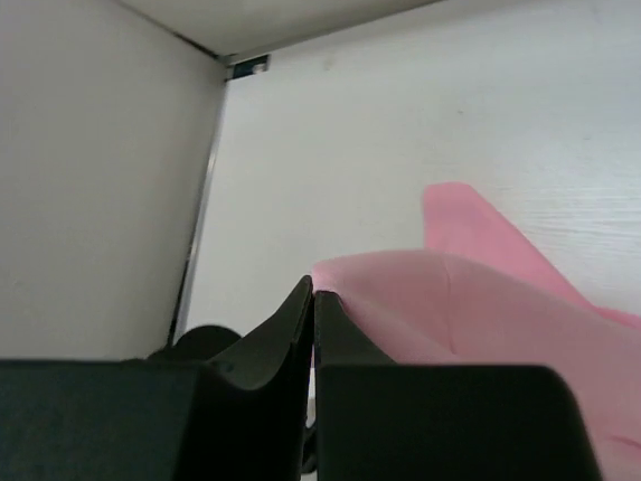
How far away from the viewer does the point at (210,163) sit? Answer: It's roughly 86.2 centimeters from the lens.
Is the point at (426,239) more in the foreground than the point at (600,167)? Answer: no
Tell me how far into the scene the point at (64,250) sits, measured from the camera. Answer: Roughly 78.8 centimeters.
